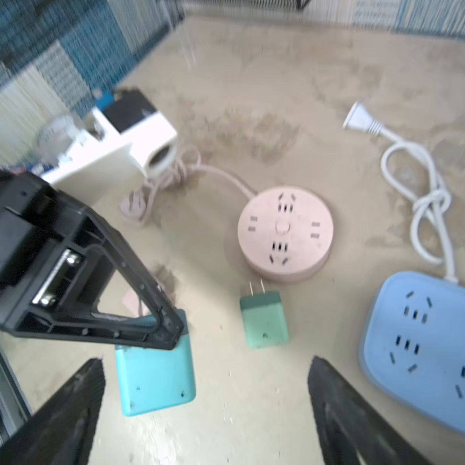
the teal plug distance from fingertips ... 17.0 centimetres.
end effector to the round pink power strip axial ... 19.1 centimetres.
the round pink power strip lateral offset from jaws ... Right by 8.8 centimetres.
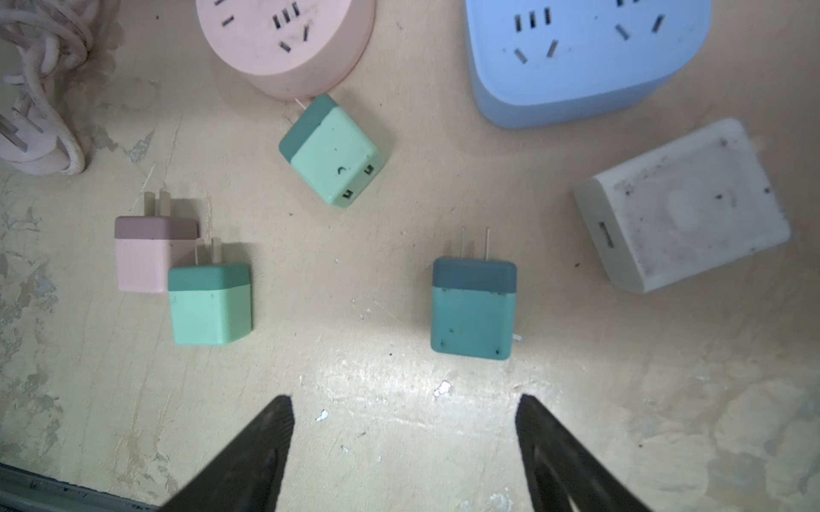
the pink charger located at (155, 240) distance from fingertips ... 18.3 centimetres.
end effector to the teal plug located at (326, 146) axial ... 10.1 centimetres.
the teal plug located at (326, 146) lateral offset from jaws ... Left by 4.0 centimetres.
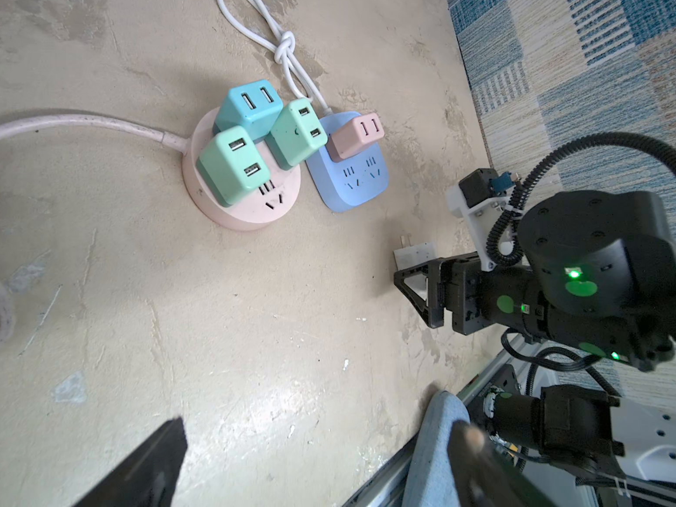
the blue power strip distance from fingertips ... 25.3 centimetres.
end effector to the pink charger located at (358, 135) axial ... 22.3 centimetres.
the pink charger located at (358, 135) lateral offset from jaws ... Right by 4.2 centimetres.
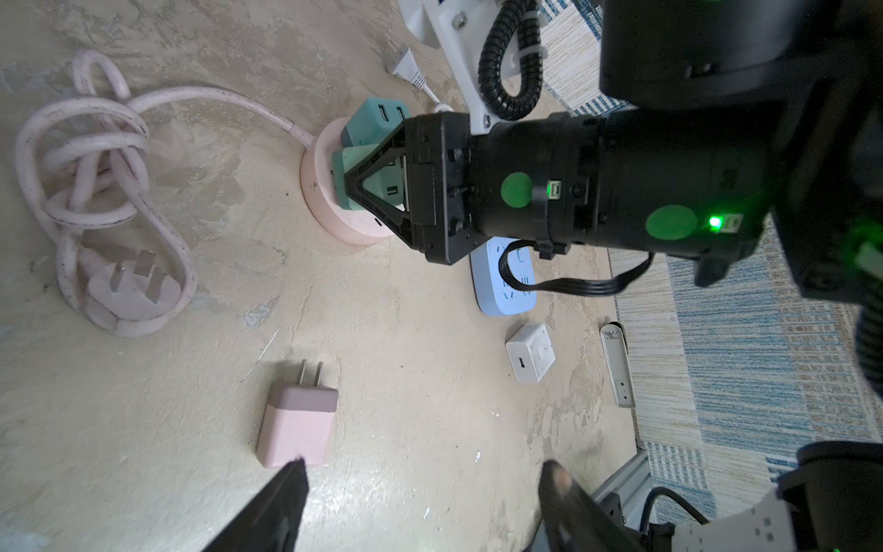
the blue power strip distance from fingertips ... 28.2 centimetres.
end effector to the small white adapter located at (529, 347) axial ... 23.6 centimetres.
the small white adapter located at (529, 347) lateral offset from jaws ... Right by 13.4 centimetres.
